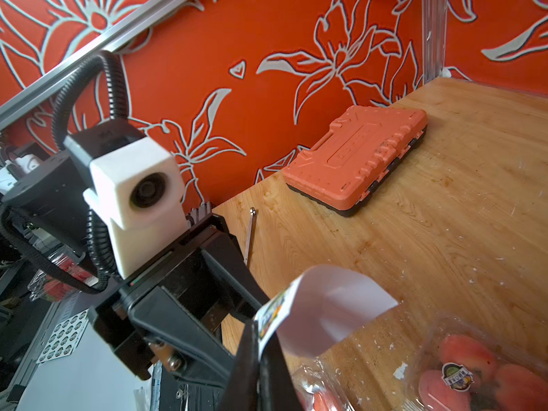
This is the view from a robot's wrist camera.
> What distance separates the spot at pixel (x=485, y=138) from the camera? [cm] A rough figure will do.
approx. 45 cm
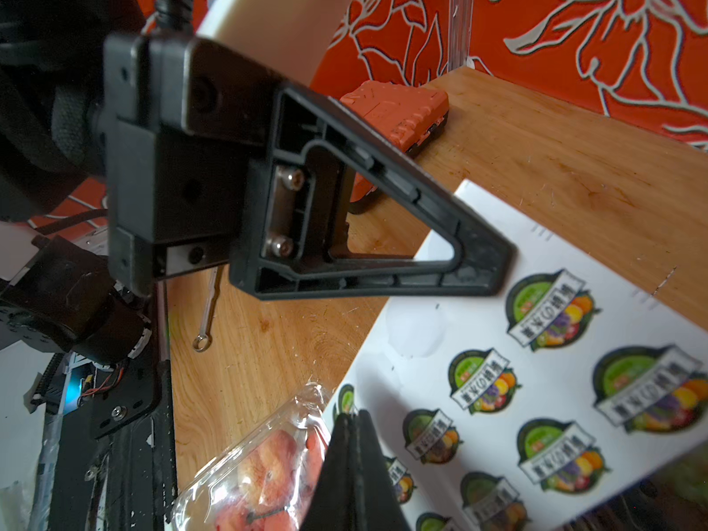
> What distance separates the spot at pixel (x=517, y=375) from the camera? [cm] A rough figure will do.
approx. 10 cm
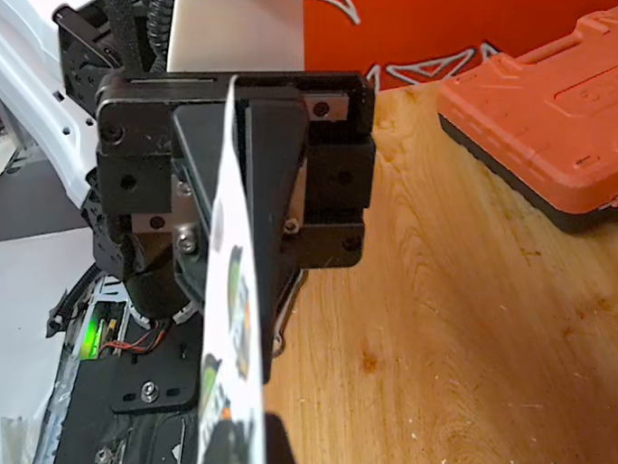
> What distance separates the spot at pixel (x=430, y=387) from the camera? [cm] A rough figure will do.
approx. 46 cm
